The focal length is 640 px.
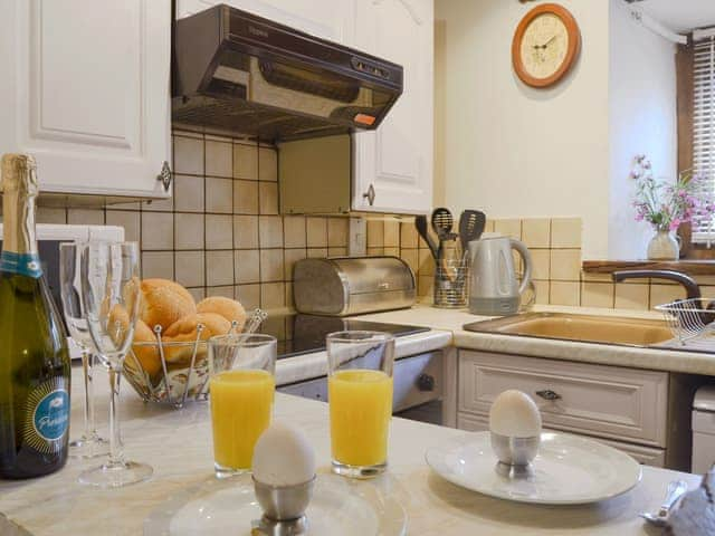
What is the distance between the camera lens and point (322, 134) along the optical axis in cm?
197

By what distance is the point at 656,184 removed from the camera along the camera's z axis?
2.38 meters

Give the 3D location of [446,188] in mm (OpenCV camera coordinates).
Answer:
(362, -325, 2598)

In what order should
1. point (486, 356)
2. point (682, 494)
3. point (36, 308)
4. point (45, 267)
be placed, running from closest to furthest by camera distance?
point (682, 494) < point (36, 308) < point (45, 267) < point (486, 356)

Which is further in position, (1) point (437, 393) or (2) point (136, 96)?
(1) point (437, 393)

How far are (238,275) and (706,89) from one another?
193cm

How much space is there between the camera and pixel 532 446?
0.63m

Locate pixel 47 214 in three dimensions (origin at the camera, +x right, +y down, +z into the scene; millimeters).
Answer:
(-749, -128, 1541)

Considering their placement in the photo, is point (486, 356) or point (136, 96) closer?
point (136, 96)

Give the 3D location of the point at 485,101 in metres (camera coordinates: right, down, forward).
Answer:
(0.50, -0.65, 2.47)

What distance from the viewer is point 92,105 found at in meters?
1.31

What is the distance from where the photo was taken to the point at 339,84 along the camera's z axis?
1663mm

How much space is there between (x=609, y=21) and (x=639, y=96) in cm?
31

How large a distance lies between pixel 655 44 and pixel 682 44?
0.17 metres

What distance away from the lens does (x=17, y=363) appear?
674mm

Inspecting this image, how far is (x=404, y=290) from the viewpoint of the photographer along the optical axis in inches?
87.9

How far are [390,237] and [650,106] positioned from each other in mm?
1088

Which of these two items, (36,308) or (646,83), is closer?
(36,308)

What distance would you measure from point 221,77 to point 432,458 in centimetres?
107

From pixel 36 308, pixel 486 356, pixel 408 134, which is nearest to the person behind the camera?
pixel 36 308

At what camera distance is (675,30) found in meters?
2.51

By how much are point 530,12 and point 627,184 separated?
0.72 meters

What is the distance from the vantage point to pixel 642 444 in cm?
146
